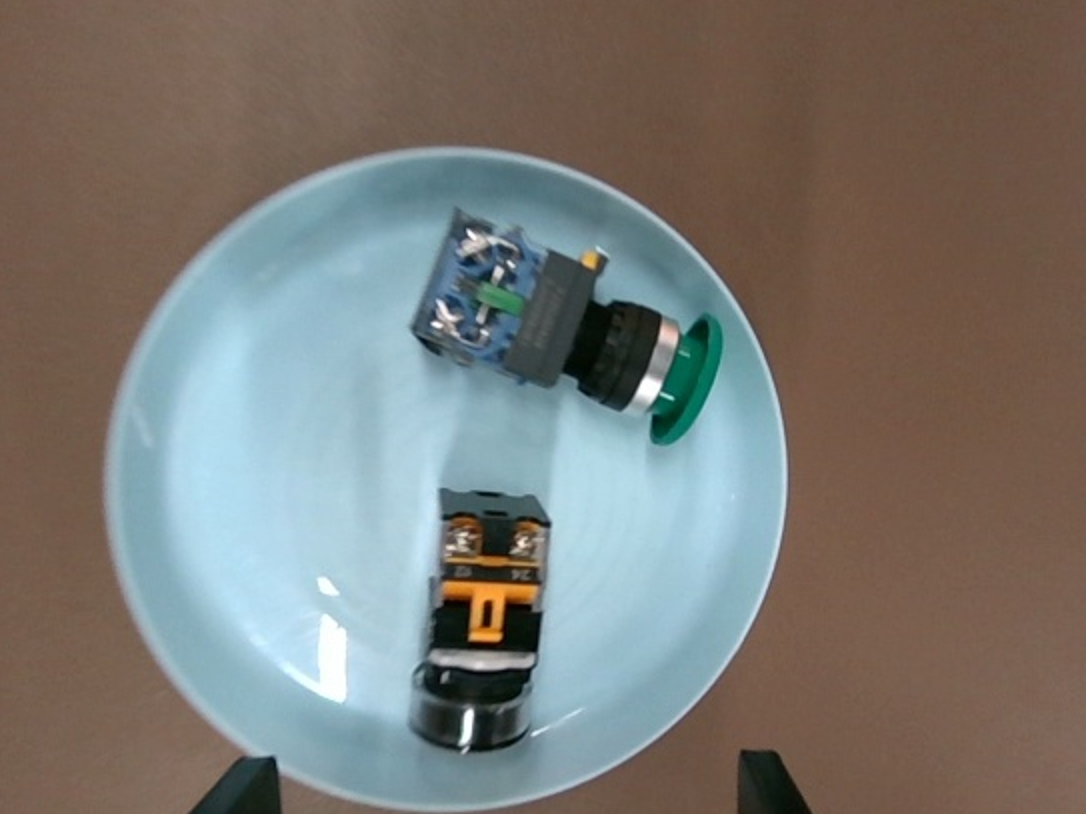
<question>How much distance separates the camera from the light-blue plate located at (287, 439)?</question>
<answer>8.6 inches</answer>
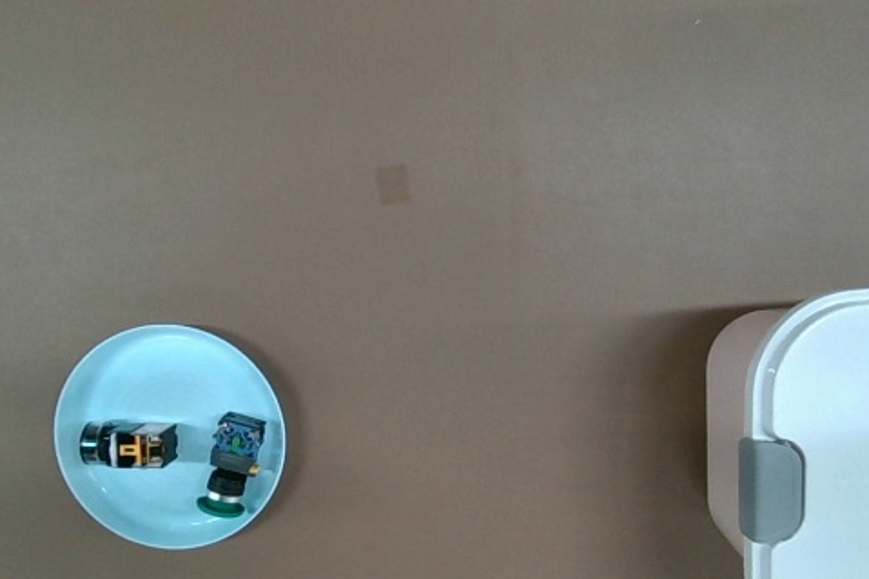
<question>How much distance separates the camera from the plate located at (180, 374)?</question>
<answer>22.4 inches</answer>
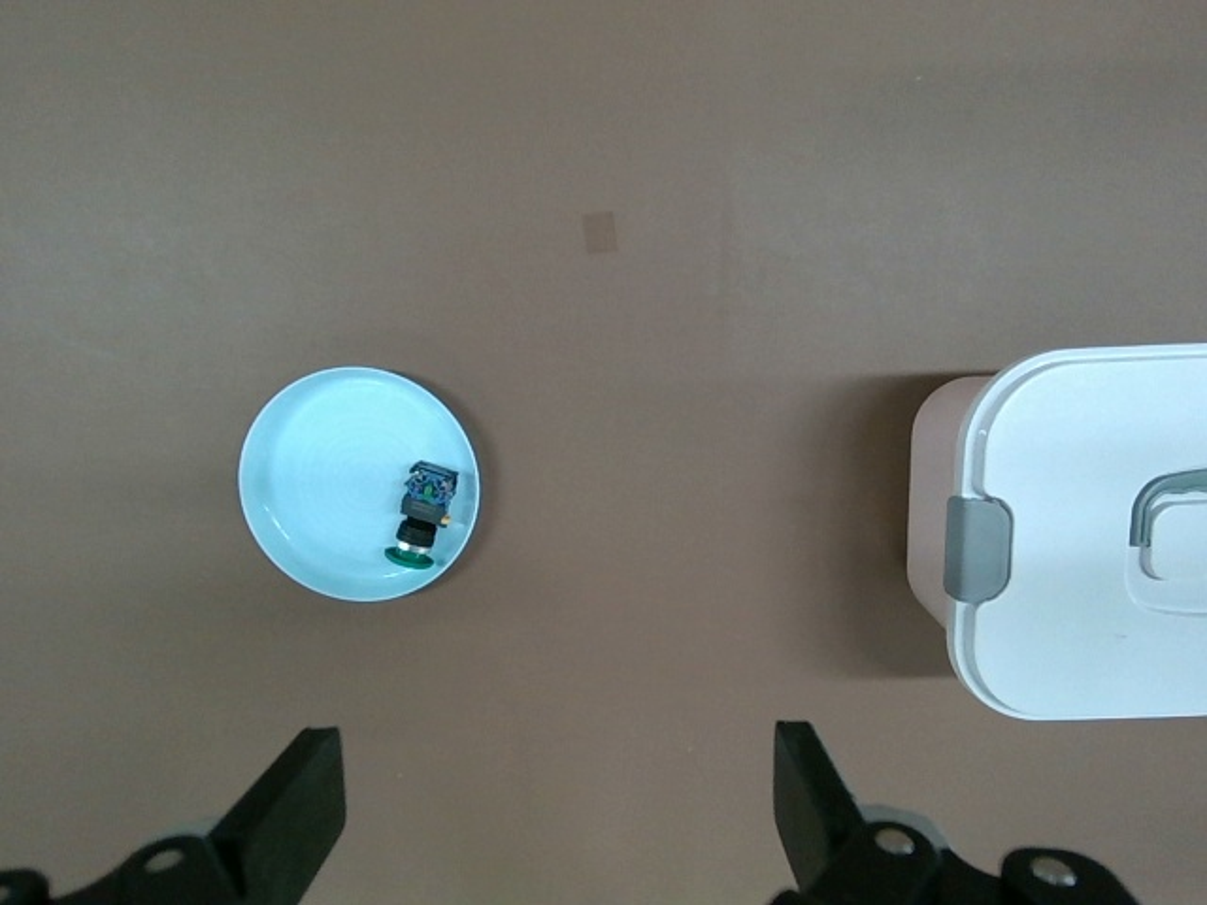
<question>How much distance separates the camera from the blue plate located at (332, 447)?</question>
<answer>22.6 inches</answer>
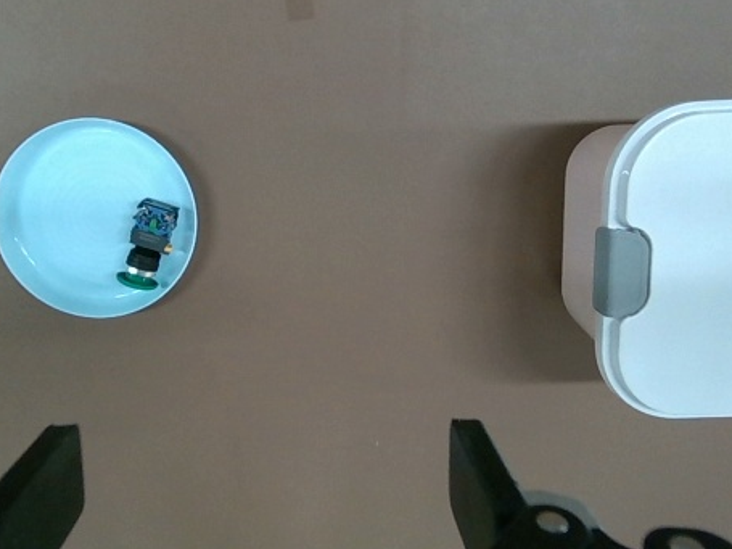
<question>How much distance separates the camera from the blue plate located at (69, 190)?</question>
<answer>22.6 inches</answer>
